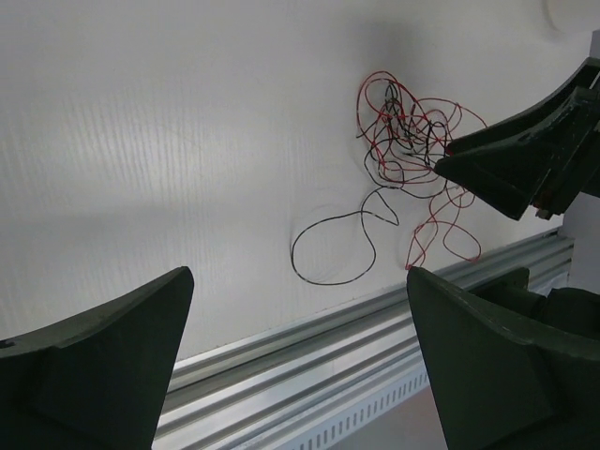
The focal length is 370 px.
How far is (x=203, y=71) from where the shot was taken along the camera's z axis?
25.3 cm

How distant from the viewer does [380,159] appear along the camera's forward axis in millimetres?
370

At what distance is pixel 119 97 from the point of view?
0.23 meters

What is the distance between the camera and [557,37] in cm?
53.4

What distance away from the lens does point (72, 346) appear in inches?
2.86

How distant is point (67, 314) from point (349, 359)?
0.28 meters

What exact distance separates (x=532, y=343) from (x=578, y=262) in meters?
0.84

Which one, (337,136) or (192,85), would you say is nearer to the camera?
(192,85)

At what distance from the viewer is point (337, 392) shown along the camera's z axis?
400mm

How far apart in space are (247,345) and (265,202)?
0.13 m

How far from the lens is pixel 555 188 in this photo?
268 millimetres

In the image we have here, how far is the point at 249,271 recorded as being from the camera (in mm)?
309

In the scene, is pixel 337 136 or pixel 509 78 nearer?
pixel 337 136

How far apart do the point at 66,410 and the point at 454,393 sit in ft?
0.31

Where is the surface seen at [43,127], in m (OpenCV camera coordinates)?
(-0.148, -0.059, 0.208)

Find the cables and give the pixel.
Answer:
(405, 141)

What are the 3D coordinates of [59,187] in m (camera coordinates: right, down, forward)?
(-0.146, -0.026, 0.218)

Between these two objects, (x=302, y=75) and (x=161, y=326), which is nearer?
(x=161, y=326)
